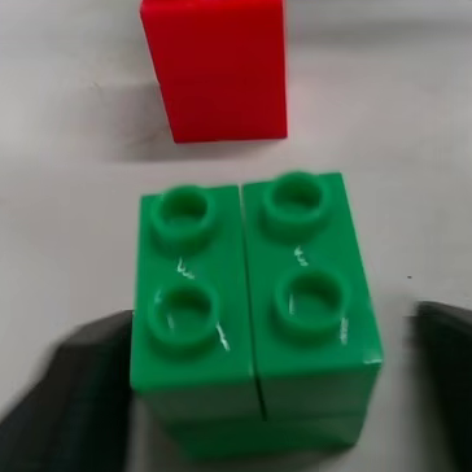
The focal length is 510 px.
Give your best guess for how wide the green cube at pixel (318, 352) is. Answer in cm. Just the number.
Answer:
1.7
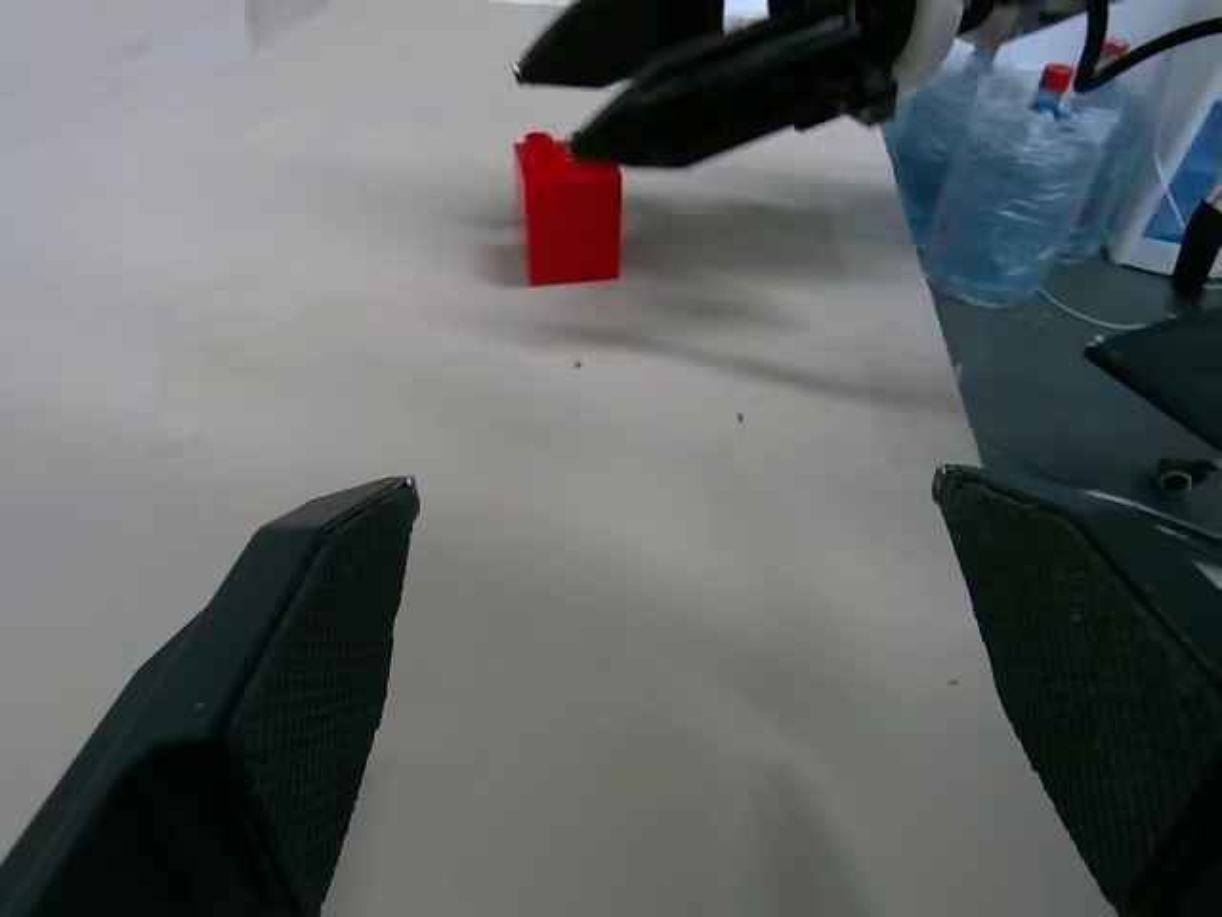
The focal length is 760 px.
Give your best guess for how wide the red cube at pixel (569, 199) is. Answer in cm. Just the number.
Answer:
3.1
